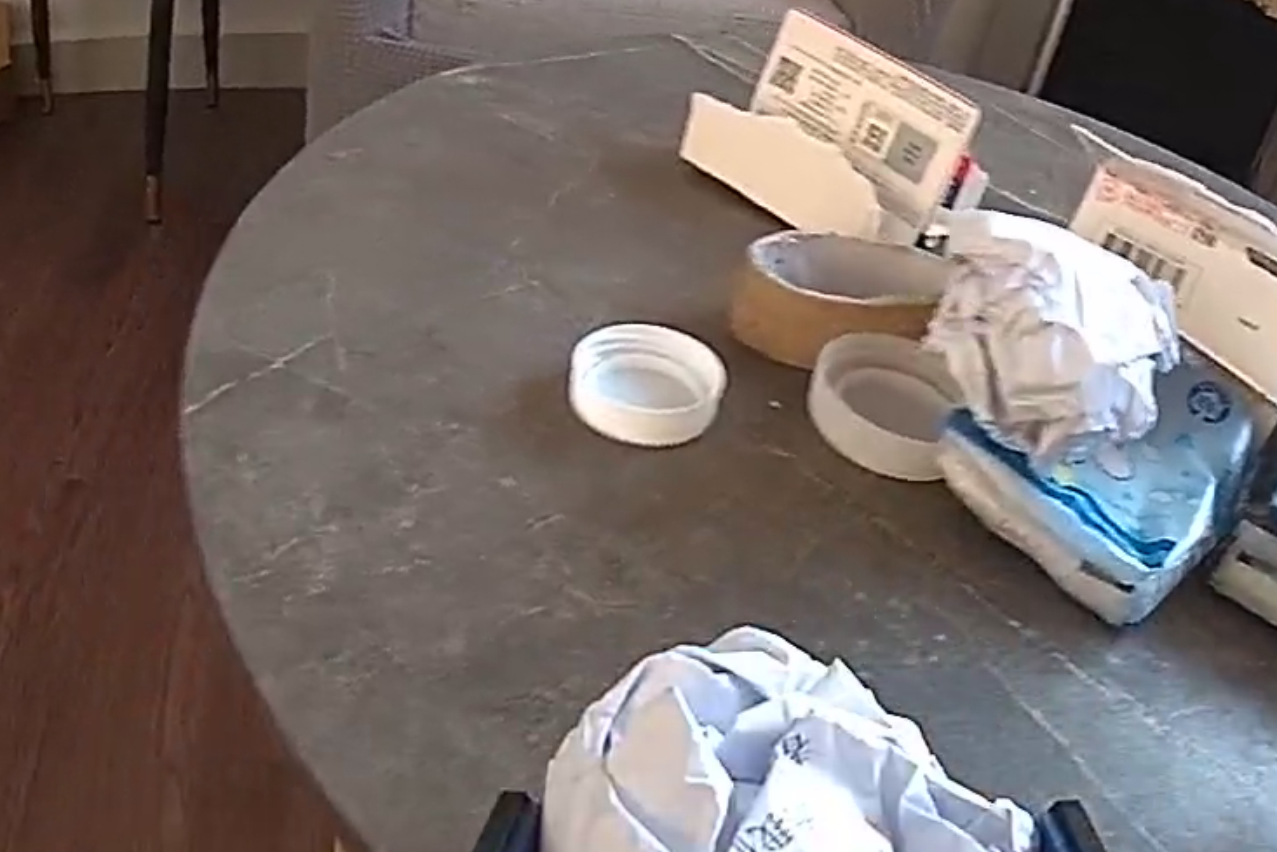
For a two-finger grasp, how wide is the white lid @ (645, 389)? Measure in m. 0.033 m
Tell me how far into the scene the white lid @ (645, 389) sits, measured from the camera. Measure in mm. 222 mm
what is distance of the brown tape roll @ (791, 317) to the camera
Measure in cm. 24.0 cm
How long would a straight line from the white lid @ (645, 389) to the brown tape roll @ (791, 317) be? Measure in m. 0.040 m
